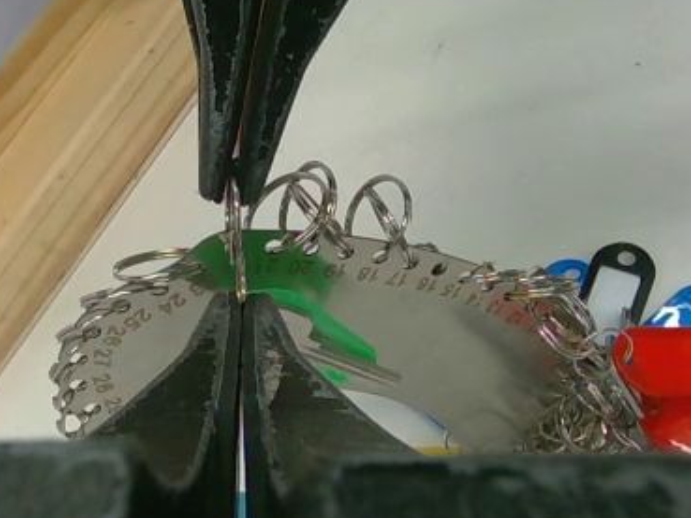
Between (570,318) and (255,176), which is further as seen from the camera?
(570,318)

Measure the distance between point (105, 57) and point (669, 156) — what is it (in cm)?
47.6

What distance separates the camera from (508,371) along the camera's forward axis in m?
0.227

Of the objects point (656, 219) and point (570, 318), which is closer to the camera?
point (570, 318)

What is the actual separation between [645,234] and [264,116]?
0.655 ft

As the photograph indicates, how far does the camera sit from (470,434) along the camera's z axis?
0.249 meters

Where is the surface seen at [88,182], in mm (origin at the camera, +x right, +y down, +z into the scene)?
(-169, -50, 464)

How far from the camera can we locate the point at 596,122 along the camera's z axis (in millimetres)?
323

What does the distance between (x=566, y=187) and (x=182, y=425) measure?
0.858 ft

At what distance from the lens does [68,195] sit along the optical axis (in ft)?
1.499

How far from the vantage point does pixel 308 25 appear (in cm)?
11.8

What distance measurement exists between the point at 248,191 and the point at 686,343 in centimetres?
15.4

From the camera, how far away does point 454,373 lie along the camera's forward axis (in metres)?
0.222

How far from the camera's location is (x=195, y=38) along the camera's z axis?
0.122m

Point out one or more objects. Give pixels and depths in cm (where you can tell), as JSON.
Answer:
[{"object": "thin small ring", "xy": [235, 234]}, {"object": "green-headed key", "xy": [302, 305], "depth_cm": 18.0}]

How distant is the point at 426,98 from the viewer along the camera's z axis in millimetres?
384

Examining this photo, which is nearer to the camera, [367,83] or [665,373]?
[665,373]

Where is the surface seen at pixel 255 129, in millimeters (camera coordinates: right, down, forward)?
(-17, -24, 135)
